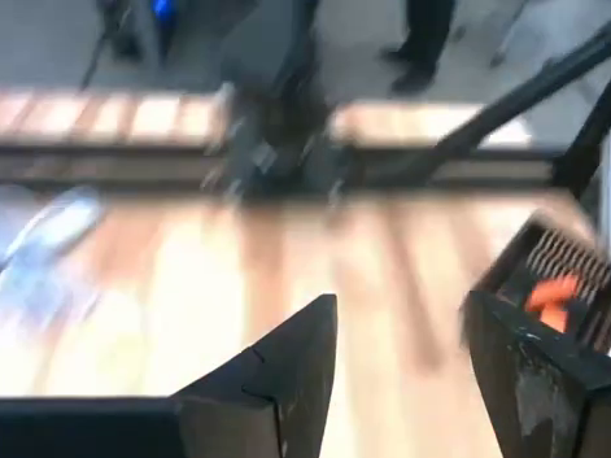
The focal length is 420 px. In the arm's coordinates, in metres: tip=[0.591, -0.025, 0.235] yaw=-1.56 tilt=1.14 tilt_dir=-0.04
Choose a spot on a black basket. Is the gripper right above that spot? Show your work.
Black basket: pixel (545, 254)
Going straight down, the gripper lands: below the picture
Error right in the picture ≈ 0.187 m
Error up in the picture ≈ 0.218 m
Picture right, in the arm's axes = (cos(yaw), sin(yaw)) = (cos(-1.56), sin(-1.56)) = (0.011, -1.000)
Picture up, in the arm's axes = (-sin(yaw), cos(yaw)) = (1.000, 0.011)
Move = error right · picture right + error up · picture up = 0.187 · (0.011, -1.000) + 0.218 · (1.000, 0.011) = (0.220, -0.185) m
Goal = tip + move = (0.591, -0.025) + (0.220, -0.185) = (0.811, -0.210) m
Distance to move = √(0.220² + (-0.185)²) = 0.287 m
Lined up (within 0.02 m)? 0.287 ≥ 0.02, so no
